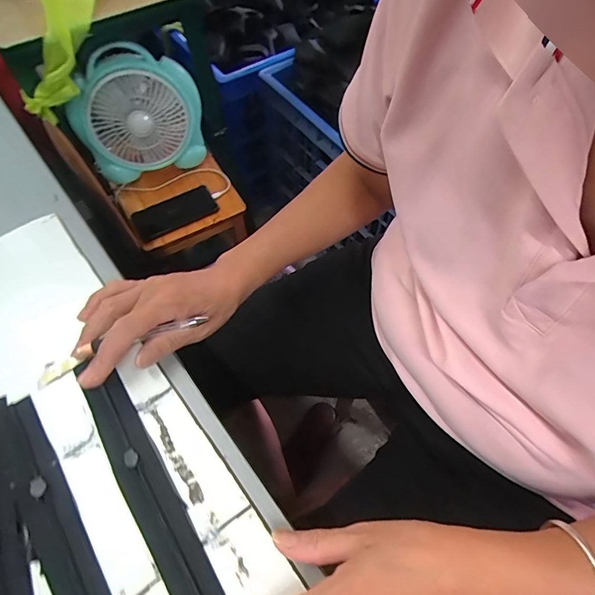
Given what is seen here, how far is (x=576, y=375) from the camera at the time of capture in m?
0.229

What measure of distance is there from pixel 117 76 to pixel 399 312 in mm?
686

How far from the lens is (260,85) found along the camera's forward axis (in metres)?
1.010

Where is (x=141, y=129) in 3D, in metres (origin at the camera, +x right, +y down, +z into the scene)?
(-0.303, -0.326, 0.791)

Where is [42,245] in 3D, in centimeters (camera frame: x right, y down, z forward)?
(-28.2, -5.8, 45.0)

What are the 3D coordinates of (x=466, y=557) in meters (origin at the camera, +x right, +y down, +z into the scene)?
(0.101, 0.156, 0.243)

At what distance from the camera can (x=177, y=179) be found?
0.874 meters

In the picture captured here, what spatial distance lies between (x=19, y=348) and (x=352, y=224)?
0.442 meters

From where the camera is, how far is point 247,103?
100.2cm

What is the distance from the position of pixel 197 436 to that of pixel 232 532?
0.243 ft

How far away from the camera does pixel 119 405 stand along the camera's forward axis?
1.083 ft

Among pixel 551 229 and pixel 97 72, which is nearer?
pixel 551 229

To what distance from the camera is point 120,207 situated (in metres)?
0.870

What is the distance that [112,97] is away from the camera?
29.56 inches

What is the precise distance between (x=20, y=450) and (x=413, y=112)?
0.370 metres

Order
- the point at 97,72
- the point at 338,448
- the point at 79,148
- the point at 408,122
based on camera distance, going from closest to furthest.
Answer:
1. the point at 408,122
2. the point at 97,72
3. the point at 79,148
4. the point at 338,448

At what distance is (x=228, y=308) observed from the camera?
387mm

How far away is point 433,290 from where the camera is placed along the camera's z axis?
0.311 m

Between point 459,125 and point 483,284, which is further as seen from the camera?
point 483,284

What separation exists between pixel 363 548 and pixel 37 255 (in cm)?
44.0

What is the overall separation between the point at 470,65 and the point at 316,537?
1.001 feet

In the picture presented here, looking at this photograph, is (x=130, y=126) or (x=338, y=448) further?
(x=338, y=448)

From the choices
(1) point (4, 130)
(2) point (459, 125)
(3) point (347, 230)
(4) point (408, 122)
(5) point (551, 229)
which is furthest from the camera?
(1) point (4, 130)
